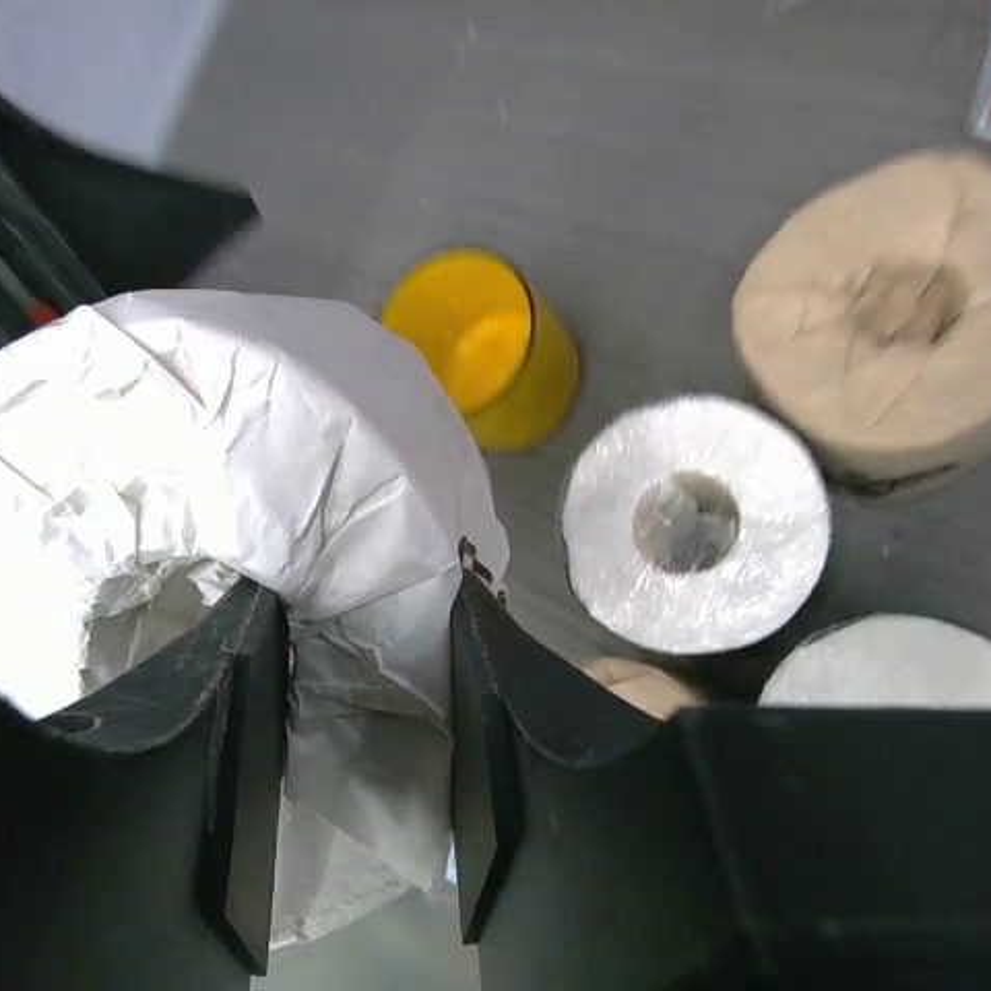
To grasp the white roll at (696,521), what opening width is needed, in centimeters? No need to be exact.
9
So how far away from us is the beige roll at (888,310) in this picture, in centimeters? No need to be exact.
28
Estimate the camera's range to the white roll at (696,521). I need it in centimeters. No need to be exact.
30
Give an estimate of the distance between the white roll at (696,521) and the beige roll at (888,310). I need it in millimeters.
97
